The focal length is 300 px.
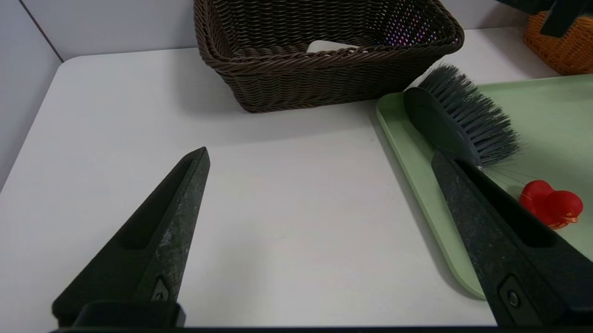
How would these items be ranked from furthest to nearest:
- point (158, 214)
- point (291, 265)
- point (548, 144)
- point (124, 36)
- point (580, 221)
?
1. point (124, 36)
2. point (548, 144)
3. point (580, 221)
4. point (291, 265)
5. point (158, 214)

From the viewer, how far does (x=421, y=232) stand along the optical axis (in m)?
0.295

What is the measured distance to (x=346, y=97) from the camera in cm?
38.9

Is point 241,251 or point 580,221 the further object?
point 580,221

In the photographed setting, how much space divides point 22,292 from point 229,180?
0.198 meters

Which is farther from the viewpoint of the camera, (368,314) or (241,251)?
(241,251)

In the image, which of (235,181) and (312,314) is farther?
(235,181)

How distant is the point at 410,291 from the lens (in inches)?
10.26

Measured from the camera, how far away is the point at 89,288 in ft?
0.203

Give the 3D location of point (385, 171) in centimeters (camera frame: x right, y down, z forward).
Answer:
(10.4, 0.8, 33.7)

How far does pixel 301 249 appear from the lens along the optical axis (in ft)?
0.919

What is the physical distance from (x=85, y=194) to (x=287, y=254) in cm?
22.0

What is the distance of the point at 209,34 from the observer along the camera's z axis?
12.24 inches

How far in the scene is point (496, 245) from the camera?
79 mm

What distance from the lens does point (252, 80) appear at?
1.027 feet

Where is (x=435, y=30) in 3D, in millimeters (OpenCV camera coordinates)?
(177, -168, 370)

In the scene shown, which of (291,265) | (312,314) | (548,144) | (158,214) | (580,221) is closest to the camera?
(158,214)

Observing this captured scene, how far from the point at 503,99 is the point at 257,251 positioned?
1.287ft

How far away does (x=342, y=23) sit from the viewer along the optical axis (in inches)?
18.23

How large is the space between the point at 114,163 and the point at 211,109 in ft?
0.429

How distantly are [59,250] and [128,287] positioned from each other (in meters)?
0.284

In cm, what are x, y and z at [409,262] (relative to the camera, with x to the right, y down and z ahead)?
(10.7, 9.1, 27.6)

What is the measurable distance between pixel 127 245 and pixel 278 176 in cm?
25.8
